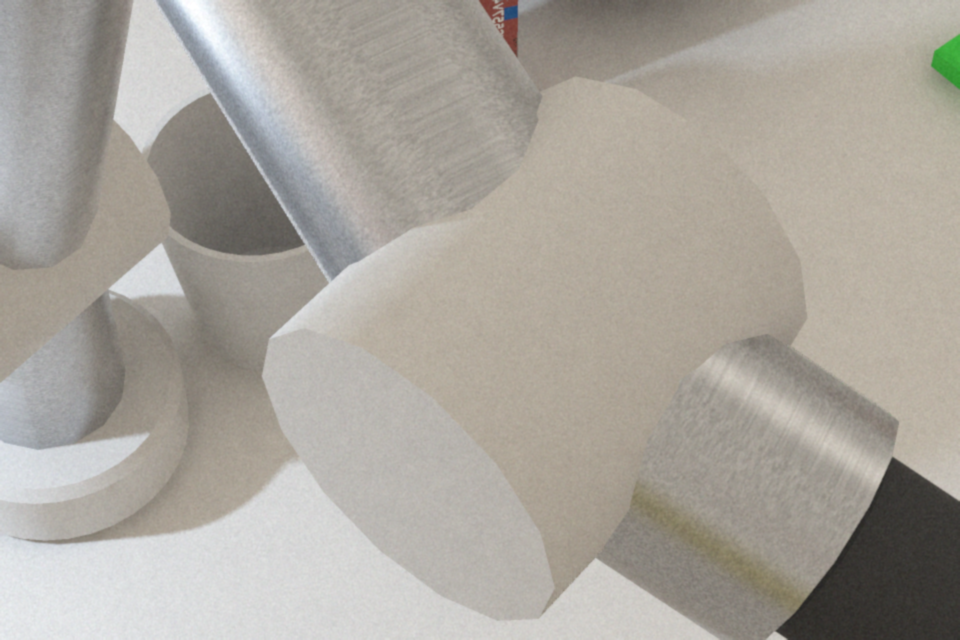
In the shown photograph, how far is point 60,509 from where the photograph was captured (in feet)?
2.98

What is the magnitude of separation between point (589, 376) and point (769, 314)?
0.164 feet

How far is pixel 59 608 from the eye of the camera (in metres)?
0.91

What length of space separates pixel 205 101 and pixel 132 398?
118mm

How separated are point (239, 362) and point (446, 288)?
1.684 feet

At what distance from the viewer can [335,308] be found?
0.47 meters

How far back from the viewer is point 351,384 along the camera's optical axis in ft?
1.56

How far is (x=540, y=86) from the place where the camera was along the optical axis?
3.482ft

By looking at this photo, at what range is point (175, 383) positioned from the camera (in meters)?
0.93

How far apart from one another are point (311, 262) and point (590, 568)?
0.16 meters

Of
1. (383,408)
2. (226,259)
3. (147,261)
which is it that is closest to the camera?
(383,408)

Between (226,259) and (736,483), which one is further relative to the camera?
(226,259)

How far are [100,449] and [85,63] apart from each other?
246mm

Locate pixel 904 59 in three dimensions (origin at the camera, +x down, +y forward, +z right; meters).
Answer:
(-0.114, 1.070, 0.186)

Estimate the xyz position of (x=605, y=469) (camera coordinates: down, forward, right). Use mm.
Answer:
(29, 471, 24)

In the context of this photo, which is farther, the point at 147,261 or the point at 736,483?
the point at 147,261

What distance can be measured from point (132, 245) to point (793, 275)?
15.51 inches

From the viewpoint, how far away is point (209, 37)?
51.4cm

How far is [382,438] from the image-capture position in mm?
482

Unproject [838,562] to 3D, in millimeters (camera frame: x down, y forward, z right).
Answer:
(49, 490, 72)

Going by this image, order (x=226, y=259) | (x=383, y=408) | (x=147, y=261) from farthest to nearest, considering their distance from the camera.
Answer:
1. (x=147, y=261)
2. (x=226, y=259)
3. (x=383, y=408)

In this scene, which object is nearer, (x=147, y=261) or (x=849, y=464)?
(x=849, y=464)

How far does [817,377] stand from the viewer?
497mm
